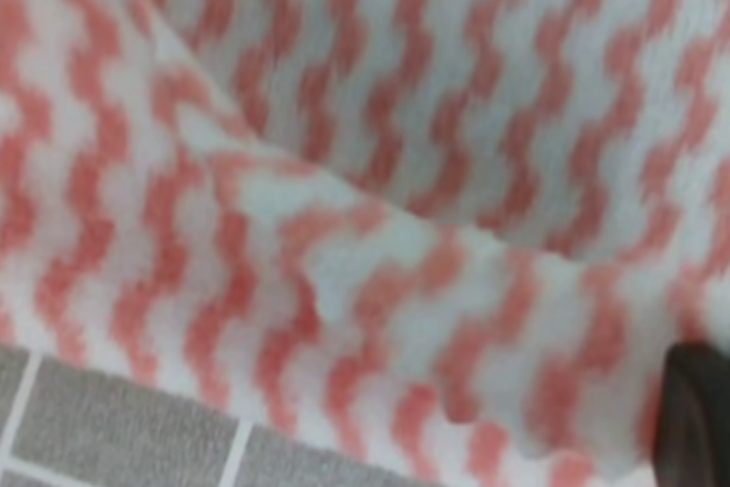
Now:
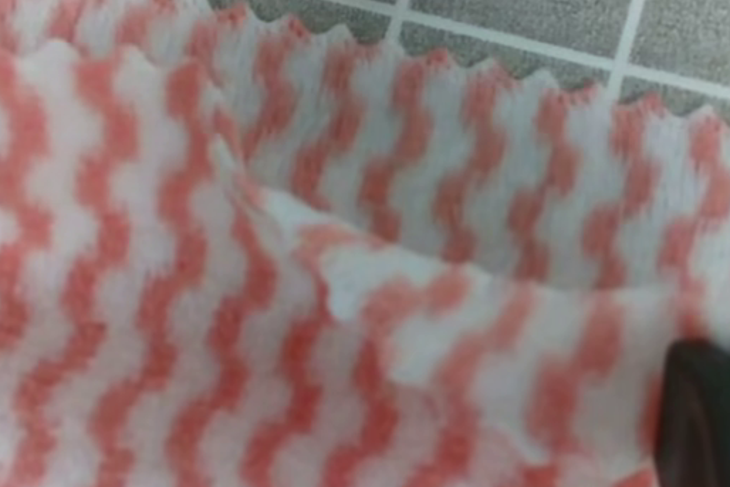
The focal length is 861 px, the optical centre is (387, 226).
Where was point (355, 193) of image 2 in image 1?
[392, 8]
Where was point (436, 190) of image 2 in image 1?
[469, 6]
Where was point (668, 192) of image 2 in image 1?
[690, 8]
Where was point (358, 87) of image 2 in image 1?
out of view
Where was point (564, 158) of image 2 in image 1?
out of view
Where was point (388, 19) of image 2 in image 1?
out of view
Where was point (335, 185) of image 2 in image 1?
out of view
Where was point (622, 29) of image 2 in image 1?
out of view
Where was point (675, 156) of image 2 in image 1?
out of view
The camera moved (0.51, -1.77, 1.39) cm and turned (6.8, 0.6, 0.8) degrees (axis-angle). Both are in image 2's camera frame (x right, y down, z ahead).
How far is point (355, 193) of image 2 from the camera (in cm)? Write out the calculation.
Same point in image 1: (392, 8)
Lens distortion: small
Corrected for the turn = (392, 8) rotated by (-6.8, -0.6, -0.8) degrees = (381, 114)
Shift in y = 114 - 193 = -79 px
Pixels from centre = 114 - 226 = -112 px
Depth = (focal length * move down - pixels from centre * move ahead) / shift = (861 * (-1.77) - (-112) * 1.39) / (-79) = (-1523.97 - (-155.68)) / (-79) = -1368.29 / (-79) = 17.3 cm
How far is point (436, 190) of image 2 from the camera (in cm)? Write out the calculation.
Same point in image 1: (469, 6)
Lens distortion: small
Corrected for the turn = (469, 6) rotated by (-6.8, -0.6, -0.8) degrees = (456, 111)
Shift in y = 111 - 190 = -79 px
Pixels from centre = 111 - 226 = -115 px
Depth = (focal length * move down - pixels from centre * move ahead) / shift = (861 * (-1.77) - (-115) * 1.39) / (-79) = (-1523.97 - (-159.85)) / (-79) = -1364.12 / (-79) = 17.3 cm
